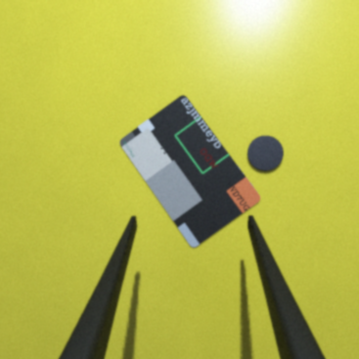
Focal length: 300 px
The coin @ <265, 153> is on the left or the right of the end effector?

Right

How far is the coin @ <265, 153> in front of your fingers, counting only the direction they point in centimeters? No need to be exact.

4 cm

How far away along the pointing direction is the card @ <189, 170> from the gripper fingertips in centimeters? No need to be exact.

4 cm

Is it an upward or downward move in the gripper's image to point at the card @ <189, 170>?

Up

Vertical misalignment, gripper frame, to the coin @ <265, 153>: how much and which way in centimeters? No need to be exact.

2 cm up

